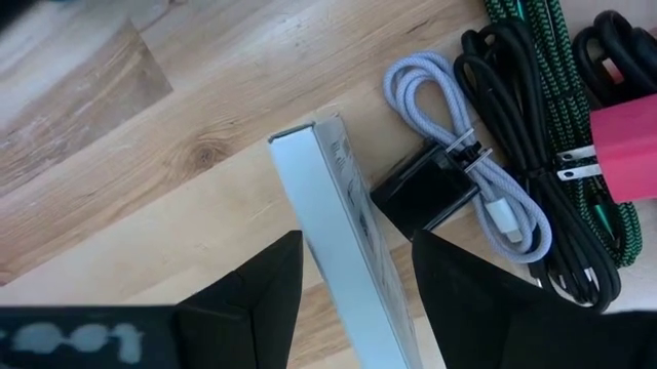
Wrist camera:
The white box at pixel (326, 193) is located 27 mm from the end effector's fingertips.
